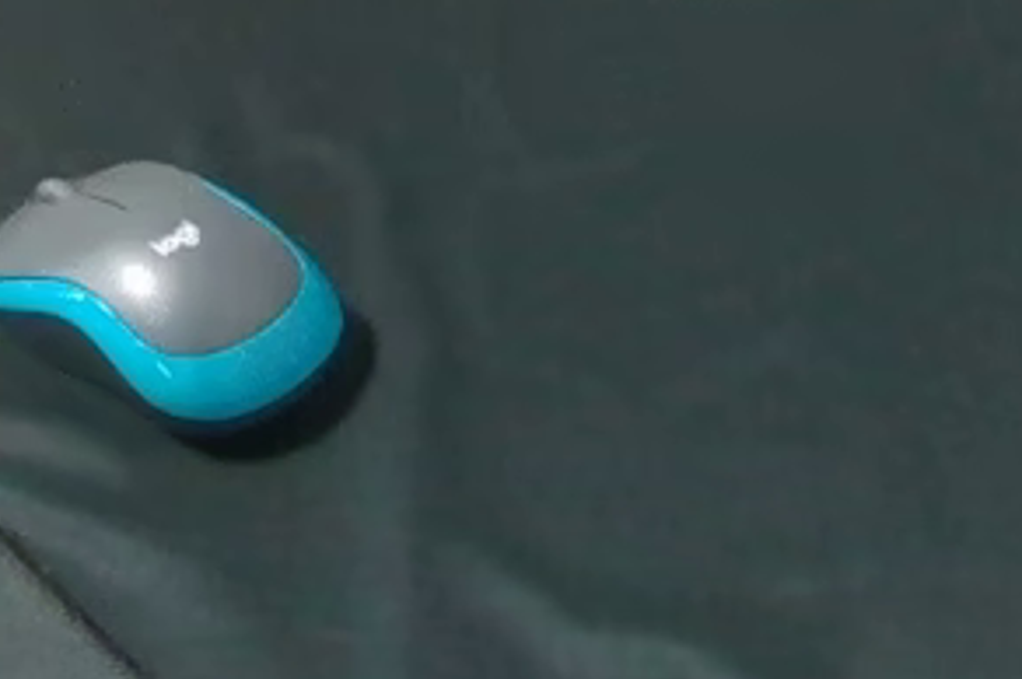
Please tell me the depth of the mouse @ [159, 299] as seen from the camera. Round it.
Somewhere near 18 in.
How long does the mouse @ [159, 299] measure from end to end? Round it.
Around 3 in, longest side.
